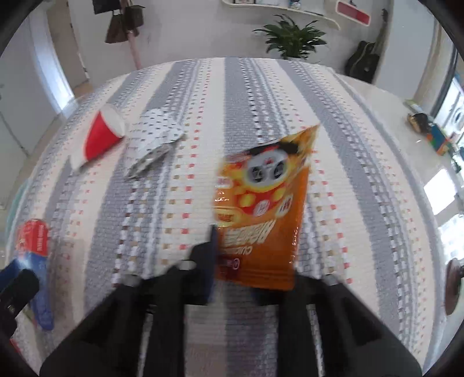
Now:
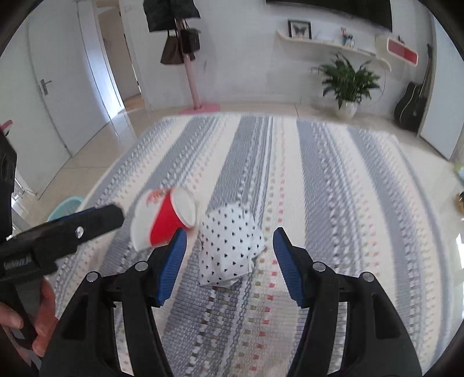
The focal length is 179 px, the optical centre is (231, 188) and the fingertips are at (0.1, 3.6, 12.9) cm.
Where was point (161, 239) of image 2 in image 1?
[95, 152]
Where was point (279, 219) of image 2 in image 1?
[198, 117]
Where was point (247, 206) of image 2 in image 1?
[169, 112]
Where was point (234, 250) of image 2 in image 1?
[150, 135]
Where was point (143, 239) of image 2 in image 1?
[80, 158]
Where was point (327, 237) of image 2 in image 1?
[248, 123]
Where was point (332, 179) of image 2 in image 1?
[253, 87]
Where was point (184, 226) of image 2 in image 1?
[115, 136]
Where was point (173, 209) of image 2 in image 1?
[104, 122]
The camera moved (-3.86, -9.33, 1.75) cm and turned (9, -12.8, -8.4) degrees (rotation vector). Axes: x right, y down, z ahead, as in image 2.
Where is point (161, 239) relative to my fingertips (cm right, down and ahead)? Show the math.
In image 1: (95, 152)
Lens distortion: too large to triangulate
Depth ≈ 18.5 cm
Right of the camera ≈ -7.9 cm
Down from the camera ≈ 5.7 cm
From the fingertips = (right, down, depth) − fingertips = (-7.9, 5.7, 18.5) − (0.1, 3.6, 12.9) = (-8.0, 2.1, 5.6) cm
Between the fingers? no
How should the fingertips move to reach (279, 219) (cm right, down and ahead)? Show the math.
In image 1: (198, 117)
Lens distortion: too large to triangulate
Depth ≈ 20.5 cm
Right of the camera ≈ 5.7 cm
Down from the camera ≈ 3.7 cm
From the fingertips = (right, down, depth) − fingertips = (5.7, 3.7, 20.5) − (0.1, 3.6, 12.9) = (5.6, 0.1, 7.6) cm
Between the fingers? no
